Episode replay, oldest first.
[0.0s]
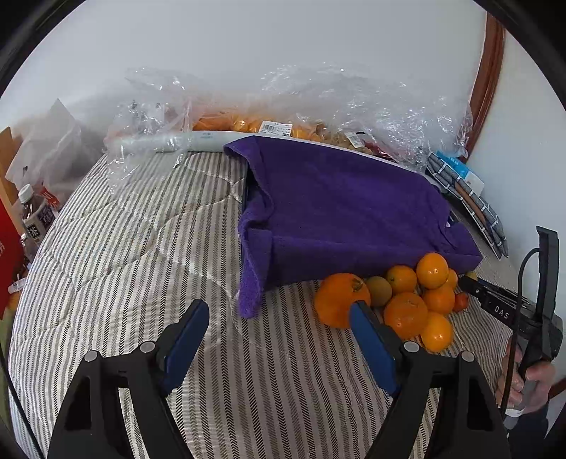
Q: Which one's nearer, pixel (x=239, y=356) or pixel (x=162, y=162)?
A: The nearer one is pixel (x=239, y=356).
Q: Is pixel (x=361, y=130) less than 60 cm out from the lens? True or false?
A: True.
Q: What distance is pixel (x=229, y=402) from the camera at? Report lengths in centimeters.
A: Maybe 10.8 cm.
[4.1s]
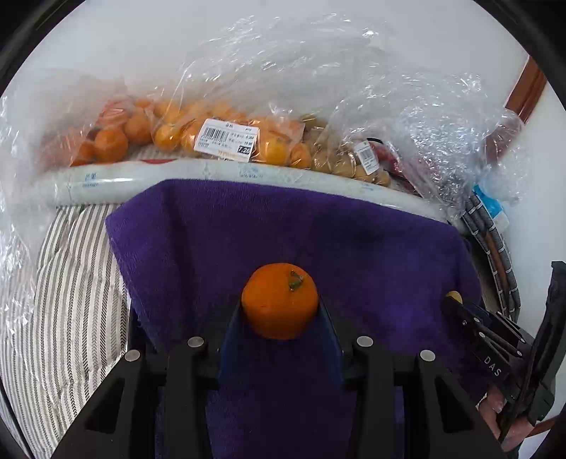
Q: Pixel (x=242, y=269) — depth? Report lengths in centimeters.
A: Roughly 13.9 cm from the viewpoint.
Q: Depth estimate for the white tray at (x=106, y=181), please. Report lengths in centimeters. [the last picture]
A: Its depth is about 12.0 cm.
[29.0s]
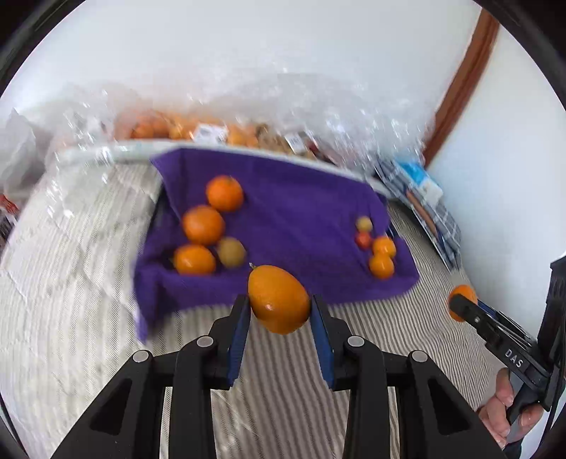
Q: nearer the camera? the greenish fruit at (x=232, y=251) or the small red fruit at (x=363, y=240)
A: The greenish fruit.
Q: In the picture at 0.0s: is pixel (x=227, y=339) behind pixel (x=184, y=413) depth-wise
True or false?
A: True.
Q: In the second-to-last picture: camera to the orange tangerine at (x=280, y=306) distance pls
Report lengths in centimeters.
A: That's 10.2 cm.
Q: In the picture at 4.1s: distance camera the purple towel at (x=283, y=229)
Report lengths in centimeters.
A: I'd say 15.4 cm.
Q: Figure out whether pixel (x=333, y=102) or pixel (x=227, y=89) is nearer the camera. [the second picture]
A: Pixel (x=227, y=89) sits closer.
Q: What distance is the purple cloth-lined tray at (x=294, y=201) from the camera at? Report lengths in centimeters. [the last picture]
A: It's 30.2 cm away.
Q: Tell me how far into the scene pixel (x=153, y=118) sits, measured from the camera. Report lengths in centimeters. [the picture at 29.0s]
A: Roughly 30.3 cm.
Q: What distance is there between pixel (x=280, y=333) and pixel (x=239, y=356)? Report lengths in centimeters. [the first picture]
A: Best guess: 3.4 cm.
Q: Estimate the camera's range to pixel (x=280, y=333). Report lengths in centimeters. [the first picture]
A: I'd say 14.9 cm.
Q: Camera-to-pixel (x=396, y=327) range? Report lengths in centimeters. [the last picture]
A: It's about 23.0 cm away.
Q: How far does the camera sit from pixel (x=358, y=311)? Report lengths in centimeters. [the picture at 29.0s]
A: Depth: 23.0 cm.
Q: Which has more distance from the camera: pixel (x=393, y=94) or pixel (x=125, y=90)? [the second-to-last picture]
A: I'd go with pixel (x=393, y=94).
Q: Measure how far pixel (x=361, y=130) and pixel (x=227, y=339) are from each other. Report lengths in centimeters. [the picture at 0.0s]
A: They're about 41.8 cm apart.
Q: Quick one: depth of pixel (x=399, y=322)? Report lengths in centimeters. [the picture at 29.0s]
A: Somewhere near 23.7 cm.
